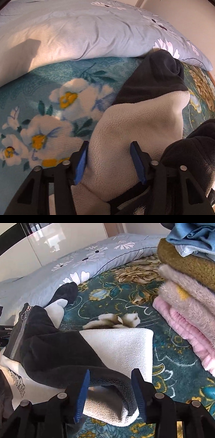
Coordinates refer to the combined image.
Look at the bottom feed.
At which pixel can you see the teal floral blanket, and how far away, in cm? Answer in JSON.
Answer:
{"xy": [182, 383], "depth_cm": 17.2}

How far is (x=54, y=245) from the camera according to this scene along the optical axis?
137.1 cm

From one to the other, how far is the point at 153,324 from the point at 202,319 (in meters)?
0.131

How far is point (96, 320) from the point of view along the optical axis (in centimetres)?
34.0

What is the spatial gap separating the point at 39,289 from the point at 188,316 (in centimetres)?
65.8

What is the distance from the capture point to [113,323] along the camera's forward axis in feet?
1.021

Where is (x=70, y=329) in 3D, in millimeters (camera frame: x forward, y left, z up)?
(352, 104, 5)

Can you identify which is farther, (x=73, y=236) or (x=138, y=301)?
(x=73, y=236)

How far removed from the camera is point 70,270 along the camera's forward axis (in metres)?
0.564

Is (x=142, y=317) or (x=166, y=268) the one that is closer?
(x=166, y=268)

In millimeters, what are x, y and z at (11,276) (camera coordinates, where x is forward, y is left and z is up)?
(1322, 1366, 799)

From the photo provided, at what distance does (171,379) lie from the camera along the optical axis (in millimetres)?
184

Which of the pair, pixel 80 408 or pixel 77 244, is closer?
pixel 80 408

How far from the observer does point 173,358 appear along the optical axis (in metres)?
0.206

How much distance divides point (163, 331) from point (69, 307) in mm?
328

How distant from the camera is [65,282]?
1.696ft

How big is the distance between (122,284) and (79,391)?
1.353ft

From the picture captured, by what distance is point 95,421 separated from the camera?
0.175 meters
